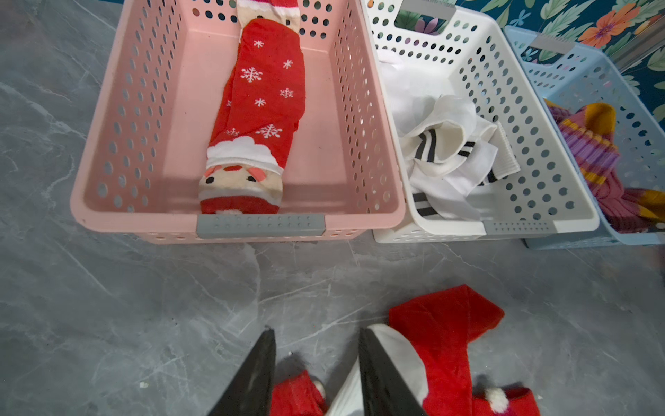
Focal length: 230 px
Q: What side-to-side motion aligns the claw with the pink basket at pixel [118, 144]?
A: 0.142 m left.
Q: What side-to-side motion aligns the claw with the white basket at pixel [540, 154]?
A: 0.256 m right.
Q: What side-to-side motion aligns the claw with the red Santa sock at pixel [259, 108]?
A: 0.068 m left.
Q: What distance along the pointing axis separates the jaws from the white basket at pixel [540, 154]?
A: 0.206 m.
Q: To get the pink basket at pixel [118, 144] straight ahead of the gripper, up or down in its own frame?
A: Up.
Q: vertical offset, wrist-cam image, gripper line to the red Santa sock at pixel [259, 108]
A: 0.066 m up.
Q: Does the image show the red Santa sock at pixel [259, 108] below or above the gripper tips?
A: Above.
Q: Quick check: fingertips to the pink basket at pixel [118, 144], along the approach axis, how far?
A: 0.103 m.
